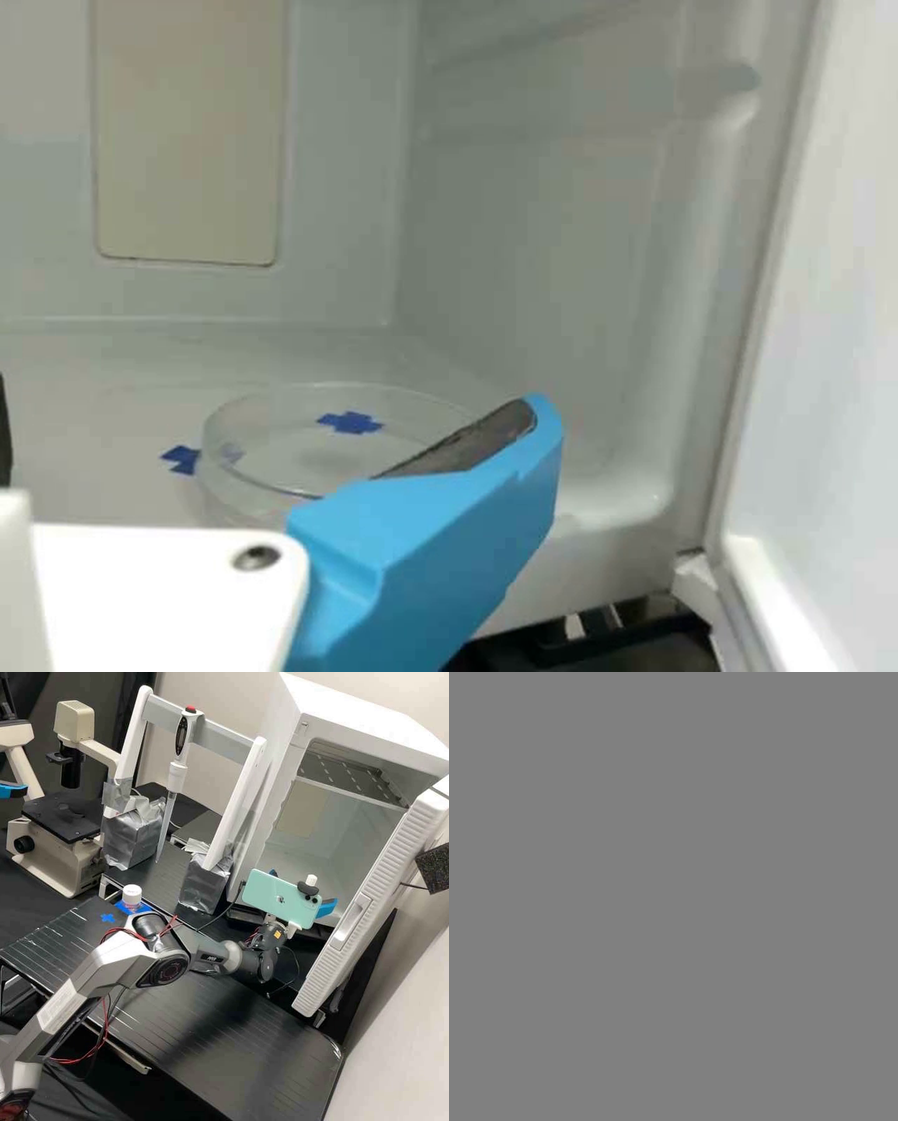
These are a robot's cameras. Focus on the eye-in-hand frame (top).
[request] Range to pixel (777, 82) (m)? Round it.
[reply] 0.18 m.
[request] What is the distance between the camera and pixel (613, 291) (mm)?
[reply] 236 mm.
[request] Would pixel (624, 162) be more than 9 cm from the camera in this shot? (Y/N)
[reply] Y.
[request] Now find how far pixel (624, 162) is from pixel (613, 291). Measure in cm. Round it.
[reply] 5 cm.
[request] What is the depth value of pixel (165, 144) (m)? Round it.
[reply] 0.35 m.
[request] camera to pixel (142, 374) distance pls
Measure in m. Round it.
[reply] 0.29 m.
